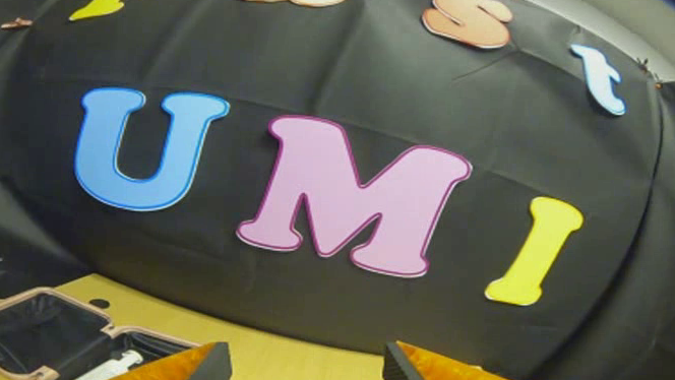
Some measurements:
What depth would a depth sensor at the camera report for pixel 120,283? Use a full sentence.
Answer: Pixel 120,283 appears at a camera distance of 24.6 inches.
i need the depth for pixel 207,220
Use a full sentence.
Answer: Measured from the camera, pixel 207,220 is 20.9 inches away.
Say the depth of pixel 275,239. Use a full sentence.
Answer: From the viewpoint of this photo, pixel 275,239 is 21.2 inches away.
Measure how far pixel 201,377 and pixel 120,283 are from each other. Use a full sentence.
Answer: Pixel 201,377 and pixel 120,283 sit about 30.3 inches from each other.
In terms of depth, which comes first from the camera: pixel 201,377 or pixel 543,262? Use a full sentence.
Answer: Comparing pixel 201,377 and pixel 543,262, the smaller distance from the camera belongs to pixel 201,377.
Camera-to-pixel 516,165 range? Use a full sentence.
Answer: Pixel 516,165 sits 20.7 inches from the camera.
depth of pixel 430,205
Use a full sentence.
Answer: Pixel 430,205 appears at a camera distance of 20.9 inches.
